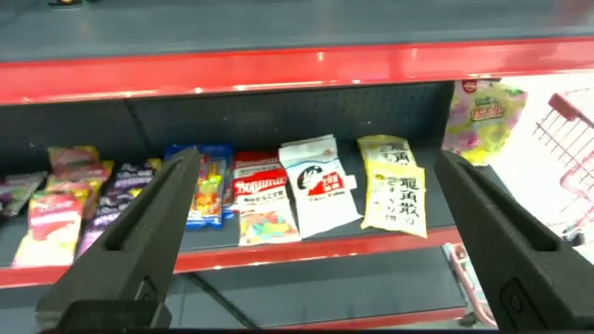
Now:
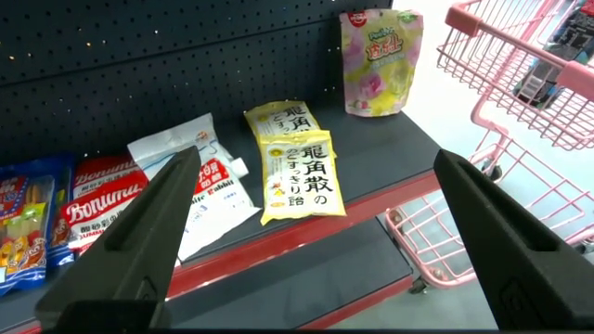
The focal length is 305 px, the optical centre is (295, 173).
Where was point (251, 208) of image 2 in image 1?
[356, 214]
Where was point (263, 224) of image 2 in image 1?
[362, 228]
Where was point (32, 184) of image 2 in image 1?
[213, 161]
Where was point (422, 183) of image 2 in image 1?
hidden
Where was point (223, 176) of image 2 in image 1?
[340, 186]
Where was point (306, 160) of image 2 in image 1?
[402, 188]
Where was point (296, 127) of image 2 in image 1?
[397, 160]
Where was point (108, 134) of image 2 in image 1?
[260, 135]
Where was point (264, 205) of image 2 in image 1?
[365, 214]
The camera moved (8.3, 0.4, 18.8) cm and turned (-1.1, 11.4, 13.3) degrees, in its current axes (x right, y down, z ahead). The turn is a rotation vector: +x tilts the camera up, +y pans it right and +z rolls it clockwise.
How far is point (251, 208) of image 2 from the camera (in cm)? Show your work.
Match in image 1: (356, 214)
Lens distortion: small
Corrected for the turn = (356, 214) rotated by (1.1, -11.4, -13.3) degrees = (302, 199)
Disparity in x = 302 - 251 = 51 px
Pixels from centre = 302 - 295 = 7 px
Depth = (focal length * move right - pixels from centre * move ahead) / disparity = (305 * 8.3 - 7 * 18.8) / 51 = (2531.5 - 131.6) / 51 = 2399.9 / 51 = 47.1 cm
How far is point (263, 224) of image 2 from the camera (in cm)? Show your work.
Match in image 1: (362, 228)
Lens distortion: small
Corrected for the turn = (362, 228) rotated by (1.1, -11.4, -13.3) degrees = (310, 211)
Disparity in x = 310 - 263 = 47 px
Pixels from centre = 310 - 295 = 15 px
Depth = (focal length * move right - pixels from centre * move ahead) / disparity = (305 * 8.3 - 15 * 18.8) / 47 = (2531.5 - 282) / 47 = 2249.5 / 47 = 47.9 cm
